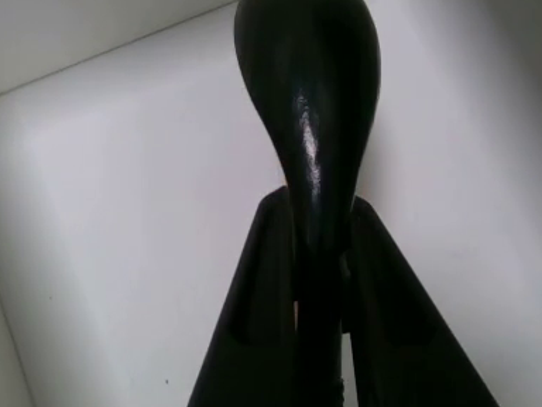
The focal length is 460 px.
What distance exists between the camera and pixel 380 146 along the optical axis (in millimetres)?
188

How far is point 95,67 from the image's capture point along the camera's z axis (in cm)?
20.1

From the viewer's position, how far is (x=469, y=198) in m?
0.18

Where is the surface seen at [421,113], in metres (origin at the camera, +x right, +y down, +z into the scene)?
(0.061, -0.036, 0.188)

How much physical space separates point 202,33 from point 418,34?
0.09 m

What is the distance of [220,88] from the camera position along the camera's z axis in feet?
0.66

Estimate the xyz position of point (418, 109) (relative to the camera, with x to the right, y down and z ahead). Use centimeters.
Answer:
(6.0, -3.8, 18.9)

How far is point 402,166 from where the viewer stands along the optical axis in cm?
18.6

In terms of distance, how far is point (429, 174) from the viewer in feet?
0.61

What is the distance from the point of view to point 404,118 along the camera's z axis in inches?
7.43

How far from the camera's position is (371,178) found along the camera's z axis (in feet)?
0.61
